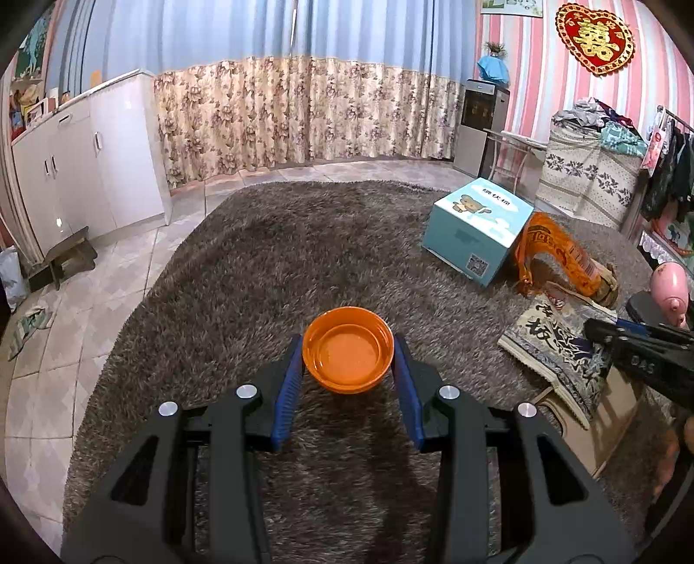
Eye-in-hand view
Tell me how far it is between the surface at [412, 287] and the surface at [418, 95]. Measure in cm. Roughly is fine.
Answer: 259
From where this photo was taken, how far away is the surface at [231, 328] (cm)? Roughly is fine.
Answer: 15
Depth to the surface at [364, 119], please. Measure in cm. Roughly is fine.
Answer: 205
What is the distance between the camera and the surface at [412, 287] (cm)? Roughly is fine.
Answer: 19
